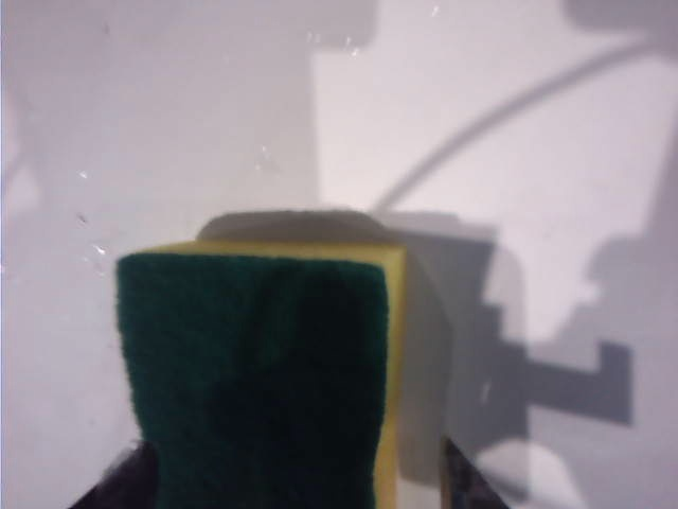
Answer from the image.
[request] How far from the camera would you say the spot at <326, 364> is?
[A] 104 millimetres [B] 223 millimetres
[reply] [A]
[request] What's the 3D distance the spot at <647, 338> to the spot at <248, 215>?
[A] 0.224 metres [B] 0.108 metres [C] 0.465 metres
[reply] [B]
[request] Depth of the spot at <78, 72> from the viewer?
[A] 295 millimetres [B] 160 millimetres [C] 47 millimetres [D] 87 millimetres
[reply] [B]
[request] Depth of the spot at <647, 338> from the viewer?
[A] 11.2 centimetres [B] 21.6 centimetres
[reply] [A]
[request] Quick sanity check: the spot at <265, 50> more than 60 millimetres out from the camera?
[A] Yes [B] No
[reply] [A]
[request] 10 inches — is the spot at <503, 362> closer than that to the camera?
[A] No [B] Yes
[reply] [B]
